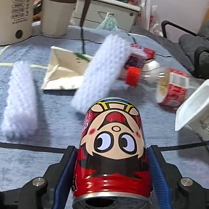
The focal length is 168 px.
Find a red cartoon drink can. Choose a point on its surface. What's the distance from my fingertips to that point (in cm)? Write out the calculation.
Where the fingertips would meet: at (111, 149), depth ~ 13.1 cm
Red cartoon drink can: at (114, 144), depth ~ 9.9 cm
Ahead = object depth - fingertip depth = 9.9 - 13.1 = -3.2 cm
Right of the fingertips ~ 0.2 cm
Down from the fingertips ~ -1.2 cm
Total distance = sqrt(ahead**2 + right**2 + down**2) = sqrt((-3.2)**2 + 0.2**2 + (-1.2)**2) = 3.4 cm
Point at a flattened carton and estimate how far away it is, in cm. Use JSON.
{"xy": [62, 70], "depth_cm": 22.8}
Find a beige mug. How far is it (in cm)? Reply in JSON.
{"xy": [59, 8], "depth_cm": 32.9}
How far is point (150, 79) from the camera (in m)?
0.29
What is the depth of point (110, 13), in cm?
91.7
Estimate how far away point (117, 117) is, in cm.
11.9
